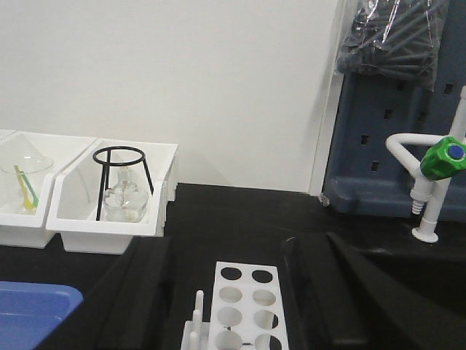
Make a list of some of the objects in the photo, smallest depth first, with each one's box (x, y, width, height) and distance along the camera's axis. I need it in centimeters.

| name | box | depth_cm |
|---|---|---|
| white tube rack | [181, 262, 108, 88] | 35.1 |
| green clamp knob | [420, 136, 46, 45] | 40.8 |
| blue tray | [0, 281, 83, 69] | 43.4 |
| white plastic tray | [0, 131, 96, 117] | 53.7 |
| black ring stand | [92, 146, 62, 75] | 56.4 |
| white plastic tray | [47, 139, 131, 115] | 57.4 |
| clear glass bottle | [103, 166, 46, 56] | 60.1 |
| clear plastic bag | [336, 0, 113, 91] | 60.2 |
| dark blue plastic panel | [323, 0, 143, 222] | 75.9 |

